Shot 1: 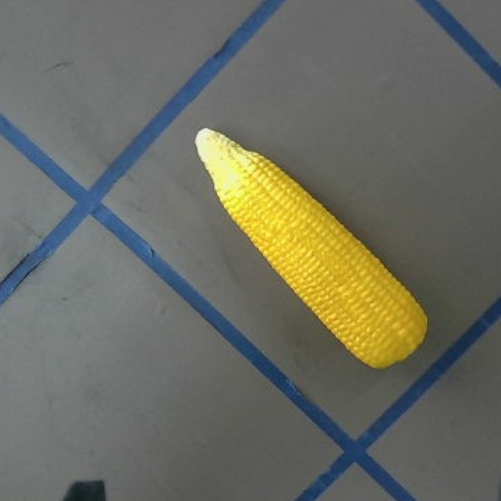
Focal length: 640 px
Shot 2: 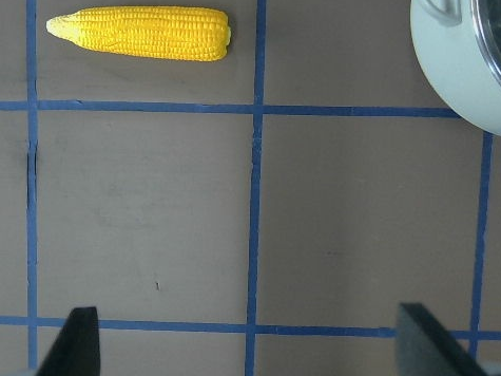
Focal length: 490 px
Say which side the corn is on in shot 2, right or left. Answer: Left.
